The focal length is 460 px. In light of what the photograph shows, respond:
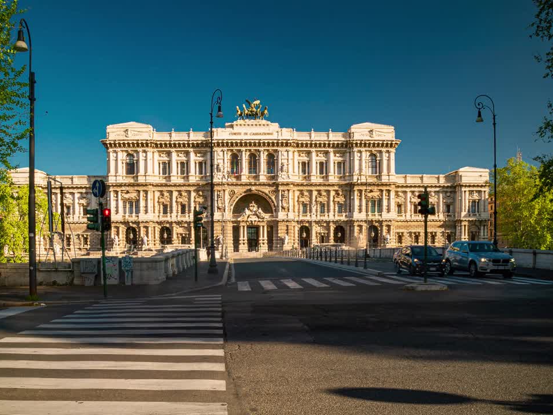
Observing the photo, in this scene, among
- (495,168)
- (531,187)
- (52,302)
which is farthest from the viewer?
(531,187)

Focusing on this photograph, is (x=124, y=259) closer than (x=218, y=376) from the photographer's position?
No

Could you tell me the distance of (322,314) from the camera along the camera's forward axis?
10.8 m

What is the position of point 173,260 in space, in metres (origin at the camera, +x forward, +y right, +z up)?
(25.38, -5.75, -2.96)

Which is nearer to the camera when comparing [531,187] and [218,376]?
[218,376]

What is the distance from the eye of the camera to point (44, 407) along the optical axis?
4796mm

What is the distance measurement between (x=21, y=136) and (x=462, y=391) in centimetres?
1421

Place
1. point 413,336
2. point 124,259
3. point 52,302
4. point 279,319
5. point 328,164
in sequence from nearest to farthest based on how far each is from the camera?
point 413,336 → point 279,319 → point 52,302 → point 124,259 → point 328,164

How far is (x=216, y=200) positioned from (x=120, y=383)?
67.6 metres

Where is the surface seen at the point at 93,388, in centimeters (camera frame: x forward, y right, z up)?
(543, -219, -217)

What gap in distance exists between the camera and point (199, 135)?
74614mm

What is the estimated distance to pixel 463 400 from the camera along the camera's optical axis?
517 cm

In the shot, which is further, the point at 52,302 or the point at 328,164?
the point at 328,164

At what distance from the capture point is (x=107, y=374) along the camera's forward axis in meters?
5.97

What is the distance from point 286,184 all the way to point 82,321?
209ft

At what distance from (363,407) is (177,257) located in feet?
77.4

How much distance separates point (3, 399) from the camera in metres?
5.06

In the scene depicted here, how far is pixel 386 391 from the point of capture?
5.45m

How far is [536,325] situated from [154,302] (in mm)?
9861

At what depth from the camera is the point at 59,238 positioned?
7318cm

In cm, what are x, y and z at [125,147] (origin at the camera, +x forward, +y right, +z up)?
(7300, -2430, 968)

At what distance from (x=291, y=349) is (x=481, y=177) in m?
80.6

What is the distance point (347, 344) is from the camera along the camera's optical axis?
25.6ft
